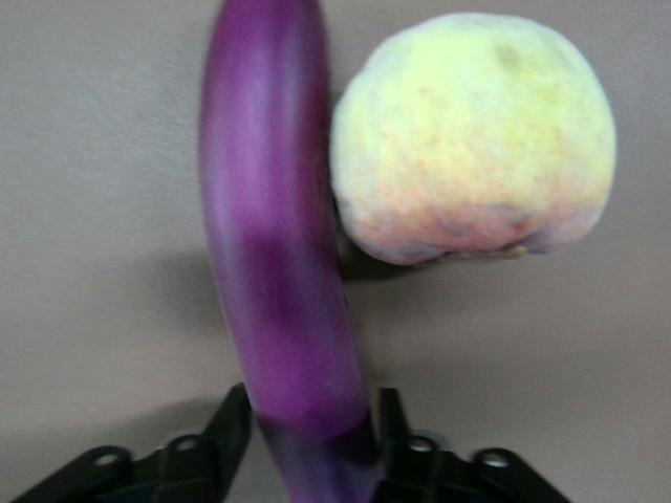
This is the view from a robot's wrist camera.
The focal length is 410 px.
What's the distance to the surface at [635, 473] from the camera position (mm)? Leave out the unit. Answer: 186
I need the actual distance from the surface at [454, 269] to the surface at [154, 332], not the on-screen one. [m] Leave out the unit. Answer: 0.12
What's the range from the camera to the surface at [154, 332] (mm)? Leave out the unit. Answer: 149
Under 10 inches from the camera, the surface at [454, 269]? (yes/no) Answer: Yes
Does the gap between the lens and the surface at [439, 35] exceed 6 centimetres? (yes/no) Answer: Yes
